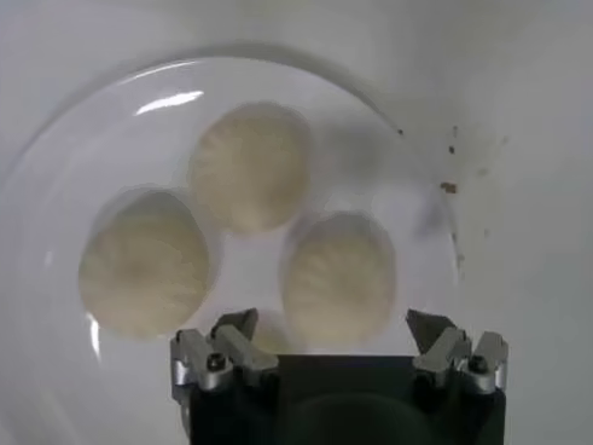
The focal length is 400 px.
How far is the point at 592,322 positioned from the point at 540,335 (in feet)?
0.160

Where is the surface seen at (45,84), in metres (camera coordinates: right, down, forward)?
(-0.167, -0.092, 0.269)

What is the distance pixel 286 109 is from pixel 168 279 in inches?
5.50

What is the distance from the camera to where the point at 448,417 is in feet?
0.426

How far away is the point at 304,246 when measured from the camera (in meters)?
0.287

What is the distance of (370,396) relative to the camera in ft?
0.452

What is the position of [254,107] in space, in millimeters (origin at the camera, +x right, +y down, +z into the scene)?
(-29, -79, 273)

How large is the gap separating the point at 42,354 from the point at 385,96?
29.7 centimetres

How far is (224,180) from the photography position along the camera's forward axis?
0.277 m

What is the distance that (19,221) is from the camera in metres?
0.256

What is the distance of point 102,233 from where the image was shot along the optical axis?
26.7 cm

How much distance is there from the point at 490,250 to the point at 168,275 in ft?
0.789

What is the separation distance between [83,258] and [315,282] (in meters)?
0.157

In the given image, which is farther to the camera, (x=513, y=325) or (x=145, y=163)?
(x=513, y=325)

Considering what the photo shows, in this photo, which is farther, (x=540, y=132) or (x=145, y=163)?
(x=540, y=132)

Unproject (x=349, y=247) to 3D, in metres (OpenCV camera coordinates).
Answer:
(0.039, 0.018, 0.289)

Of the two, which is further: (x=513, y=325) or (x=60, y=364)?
(x=513, y=325)

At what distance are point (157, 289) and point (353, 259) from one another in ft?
0.447

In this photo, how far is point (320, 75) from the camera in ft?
0.943

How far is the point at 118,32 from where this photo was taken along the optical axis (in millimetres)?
274

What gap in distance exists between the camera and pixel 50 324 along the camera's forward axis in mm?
266
